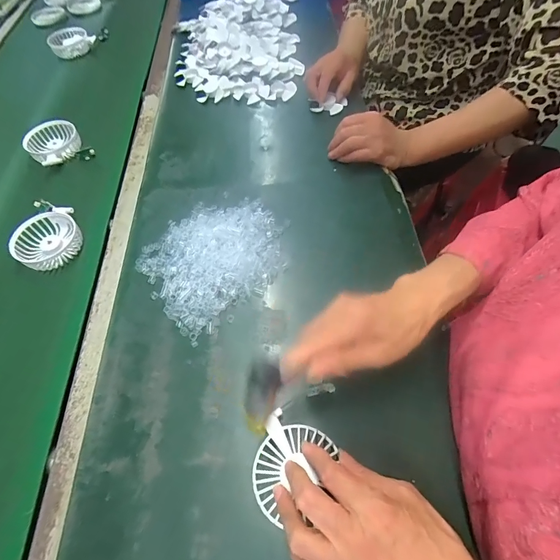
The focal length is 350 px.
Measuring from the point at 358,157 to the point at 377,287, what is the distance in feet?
0.72

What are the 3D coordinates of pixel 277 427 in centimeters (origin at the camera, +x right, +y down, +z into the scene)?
(-0.3, 14.8, 34.8)

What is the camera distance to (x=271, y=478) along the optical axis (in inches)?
12.27

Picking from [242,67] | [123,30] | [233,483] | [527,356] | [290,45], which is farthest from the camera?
[123,30]

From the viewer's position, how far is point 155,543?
316mm

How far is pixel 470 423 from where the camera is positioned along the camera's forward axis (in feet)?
0.96

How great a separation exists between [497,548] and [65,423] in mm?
409

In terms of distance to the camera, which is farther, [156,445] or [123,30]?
[123,30]

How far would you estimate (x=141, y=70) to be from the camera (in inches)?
30.83

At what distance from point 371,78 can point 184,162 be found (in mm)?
441

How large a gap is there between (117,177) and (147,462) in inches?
17.46

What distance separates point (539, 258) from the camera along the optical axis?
0.27 metres

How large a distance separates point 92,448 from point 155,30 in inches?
36.61

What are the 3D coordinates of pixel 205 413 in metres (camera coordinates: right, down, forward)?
(-0.079, 0.142, 0.370)

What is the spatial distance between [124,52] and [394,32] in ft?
2.04

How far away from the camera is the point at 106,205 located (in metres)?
0.56

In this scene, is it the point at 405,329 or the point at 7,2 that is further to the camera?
the point at 7,2

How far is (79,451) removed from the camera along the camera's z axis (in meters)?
0.36

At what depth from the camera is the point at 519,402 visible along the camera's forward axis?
25.2 cm

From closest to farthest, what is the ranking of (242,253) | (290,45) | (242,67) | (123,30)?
(242,253), (242,67), (290,45), (123,30)

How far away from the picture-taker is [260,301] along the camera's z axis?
0.44 m

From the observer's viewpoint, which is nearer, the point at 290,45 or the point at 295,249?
the point at 295,249

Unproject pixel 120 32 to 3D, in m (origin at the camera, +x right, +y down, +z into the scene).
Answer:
(-0.396, -0.615, 0.843)
